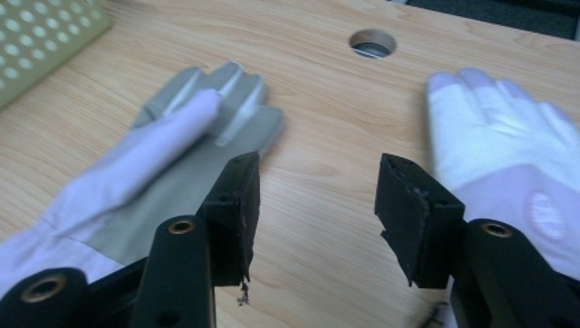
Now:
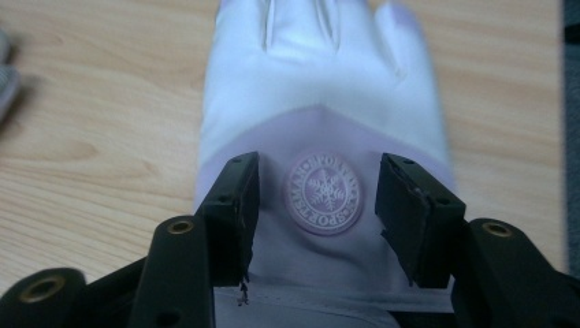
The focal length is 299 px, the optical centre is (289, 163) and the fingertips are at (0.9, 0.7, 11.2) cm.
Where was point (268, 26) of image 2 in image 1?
[481, 109]
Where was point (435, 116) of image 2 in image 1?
out of view
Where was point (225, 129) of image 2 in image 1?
[466, 170]
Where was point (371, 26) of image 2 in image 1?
[543, 118]
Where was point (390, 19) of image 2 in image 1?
[552, 114]
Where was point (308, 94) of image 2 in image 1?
[525, 157]
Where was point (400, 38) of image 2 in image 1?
[564, 129]
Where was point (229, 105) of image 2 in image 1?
[466, 156]
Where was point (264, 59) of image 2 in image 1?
[488, 131]
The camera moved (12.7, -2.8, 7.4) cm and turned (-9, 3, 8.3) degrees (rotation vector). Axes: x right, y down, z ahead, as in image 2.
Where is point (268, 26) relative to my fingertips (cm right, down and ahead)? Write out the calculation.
Match in image 1: (481, 109)
Lens distortion: small
With the camera's turn undone = (481, 109) rotated by (9, -3, -8.3) degrees = (455, 34)
Disparity in x = 455 - 268 = 187 px
Pixels from centre = 455 - 289 = 166 px
Depth = (focal length × move right - pixels from centre × move ahead) / disparity = (299 × 12.7 - 166 × 7.4) / 187 = (3797.3 - 1228.4) / 187 = 2568.9 / 187 = 13.7 cm
Right of the camera = (x - centre x) × depth / focal length = (268 - 289) × 13.7 / 299 = -1.0 cm
Down from the camera = (y - centre y) × depth / focal length = (26 - 163) × 13.7 / 299 = -6.3 cm
Offset = (right, down, depth) - fingertips = (-1.0, -6.3, 13.7) - (0.9, 0.7, 11.2) = (-1.9, -7.0, 2.5) cm
Would the fingertips close on that exact spot? no
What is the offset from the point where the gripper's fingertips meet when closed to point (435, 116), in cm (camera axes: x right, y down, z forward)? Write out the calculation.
Match in image 1: out of view, so can't triangulate
Depth by eye ≈ 10.9 cm
Right of the camera = (x - centre x) × depth / focal length = (435 - 289) × 10.9 / 299 = 5.3 cm
Down from the camera = (y - centre y) × depth / focal length = (116 - 163) × 10.9 / 299 = -1.7 cm
Offset = (right, down, depth) - fingertips = (5.3, -1.7, 10.9) - (0.9, 0.7, 11.2) = (4.4, -2.4, -0.3) cm
Would the fingertips close on that exact spot? no
